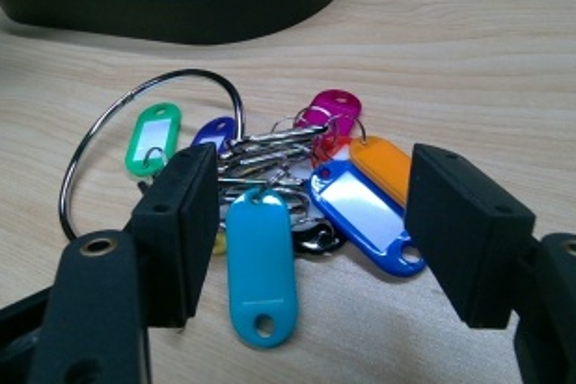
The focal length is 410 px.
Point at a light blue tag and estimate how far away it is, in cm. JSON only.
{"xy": [260, 267], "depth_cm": 12.4}
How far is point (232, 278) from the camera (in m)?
0.125
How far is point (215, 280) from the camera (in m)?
0.138
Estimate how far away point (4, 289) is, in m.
0.149
